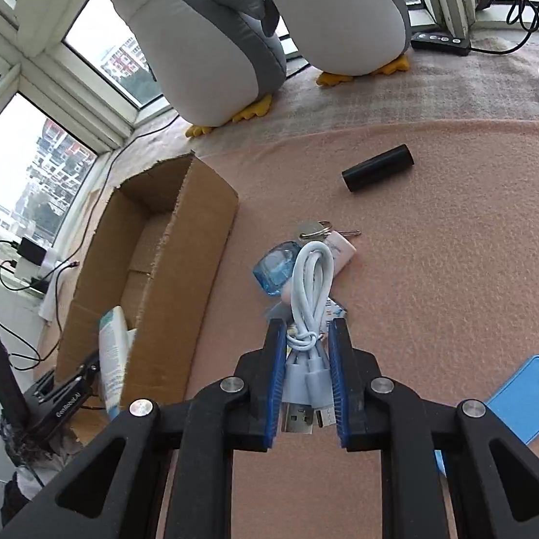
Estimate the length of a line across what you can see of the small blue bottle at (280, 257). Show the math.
Actual span ≈ 3.8 cm
Endpoints: (262, 288), (291, 241)
Span in pixels = sqrt((291 - 262)^2 + (288 - 241)^2) = 55 px
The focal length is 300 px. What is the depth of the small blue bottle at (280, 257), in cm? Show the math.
Distance = focal length * actual span / span in pixels = 300 * 3.8 / 55 = 20.7 cm
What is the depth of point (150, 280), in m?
0.18
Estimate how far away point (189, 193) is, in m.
0.21
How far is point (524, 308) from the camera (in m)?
0.13
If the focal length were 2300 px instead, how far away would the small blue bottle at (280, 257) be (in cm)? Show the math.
Distance = focal length * actual span / span in pixels = 2300 * 3.8 / 55 = 158.9 cm
